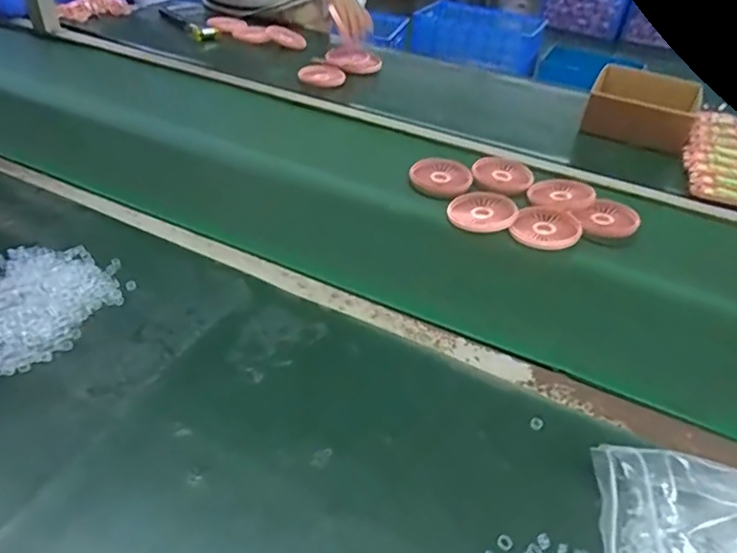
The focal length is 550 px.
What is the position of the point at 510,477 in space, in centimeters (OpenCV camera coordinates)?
(11.0, 15.6, 42.9)

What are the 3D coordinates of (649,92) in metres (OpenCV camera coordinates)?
(0.552, -0.362, 1.085)

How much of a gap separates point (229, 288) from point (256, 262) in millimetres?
51

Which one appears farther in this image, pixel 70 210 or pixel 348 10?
pixel 348 10

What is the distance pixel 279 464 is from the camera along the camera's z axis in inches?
16.51

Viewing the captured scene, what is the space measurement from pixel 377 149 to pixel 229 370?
2.201ft

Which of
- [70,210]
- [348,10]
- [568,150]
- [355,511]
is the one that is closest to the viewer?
[355,511]

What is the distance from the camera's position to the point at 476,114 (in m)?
1.052

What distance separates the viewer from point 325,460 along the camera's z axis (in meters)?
0.428

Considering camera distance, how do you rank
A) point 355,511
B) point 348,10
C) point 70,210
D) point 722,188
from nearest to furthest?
point 355,511, point 70,210, point 722,188, point 348,10

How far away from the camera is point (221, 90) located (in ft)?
3.598

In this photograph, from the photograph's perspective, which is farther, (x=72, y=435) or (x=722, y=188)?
(x=722, y=188)

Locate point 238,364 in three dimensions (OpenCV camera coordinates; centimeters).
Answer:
(-11.5, 7.8, 49.1)

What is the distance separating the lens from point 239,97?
109.7 cm

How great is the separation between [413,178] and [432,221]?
0.096m

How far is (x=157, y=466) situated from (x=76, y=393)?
10.9cm

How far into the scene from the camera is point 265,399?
465 millimetres

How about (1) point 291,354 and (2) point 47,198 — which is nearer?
(1) point 291,354

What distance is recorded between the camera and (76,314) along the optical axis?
0.517 meters

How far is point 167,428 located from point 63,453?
0.246 ft

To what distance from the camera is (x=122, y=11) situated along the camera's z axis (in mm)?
1397

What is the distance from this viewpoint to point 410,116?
1.055 metres

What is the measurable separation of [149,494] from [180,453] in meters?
0.037
